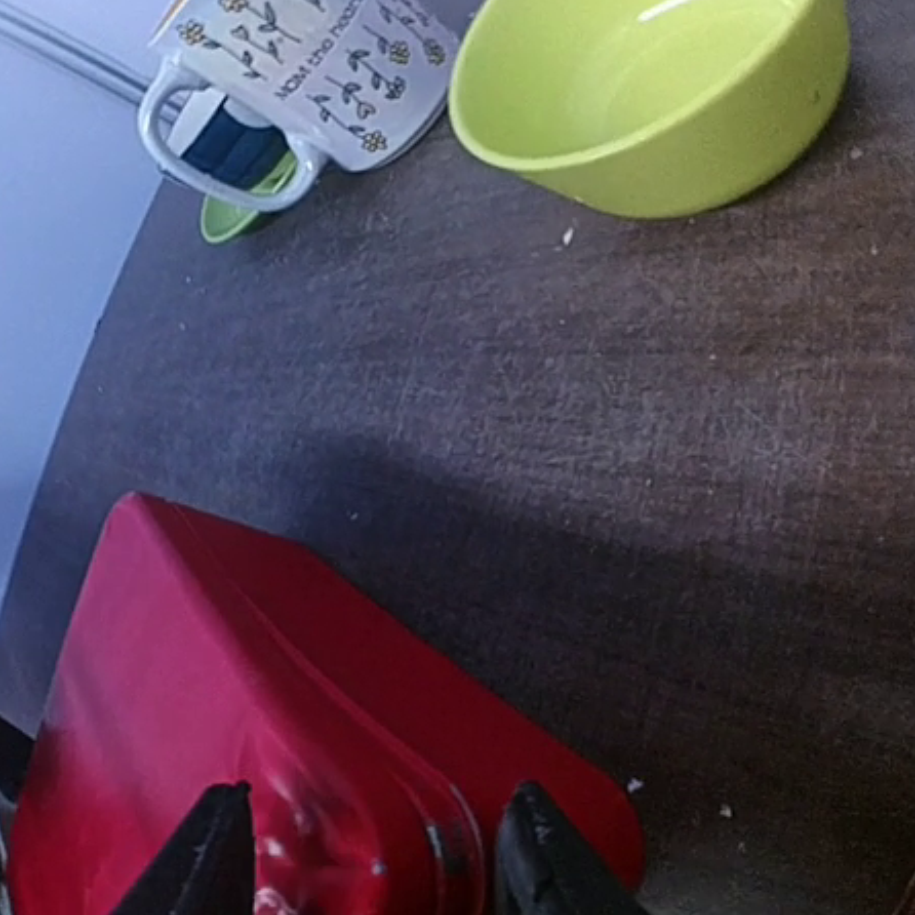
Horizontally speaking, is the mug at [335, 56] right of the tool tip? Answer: no
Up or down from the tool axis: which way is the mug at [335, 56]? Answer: up
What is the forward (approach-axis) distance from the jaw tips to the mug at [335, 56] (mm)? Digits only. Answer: 226
